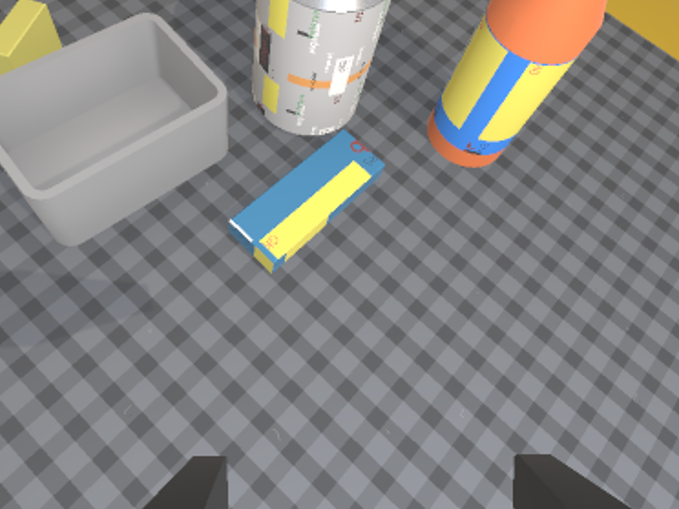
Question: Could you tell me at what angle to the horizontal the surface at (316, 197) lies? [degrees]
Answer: 0

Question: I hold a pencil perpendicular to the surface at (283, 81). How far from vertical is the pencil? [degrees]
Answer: 90

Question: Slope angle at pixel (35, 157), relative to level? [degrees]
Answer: 0

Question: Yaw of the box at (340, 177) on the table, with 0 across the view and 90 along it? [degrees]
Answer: 48

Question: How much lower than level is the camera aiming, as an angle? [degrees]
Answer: 64

